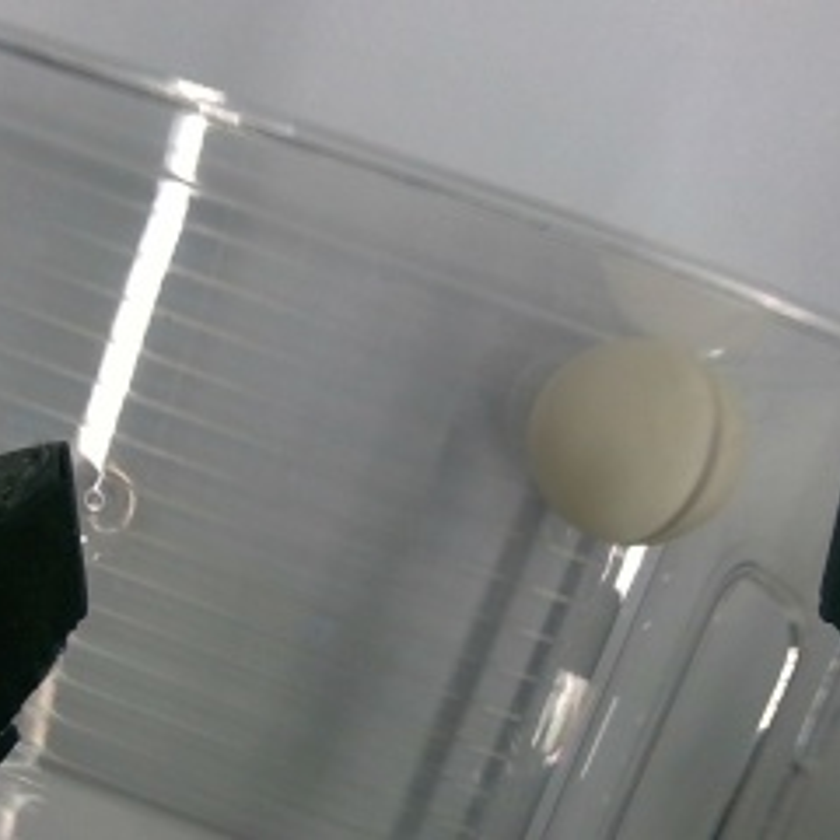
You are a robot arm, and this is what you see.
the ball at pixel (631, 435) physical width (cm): 3.8
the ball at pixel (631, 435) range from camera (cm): 13.5
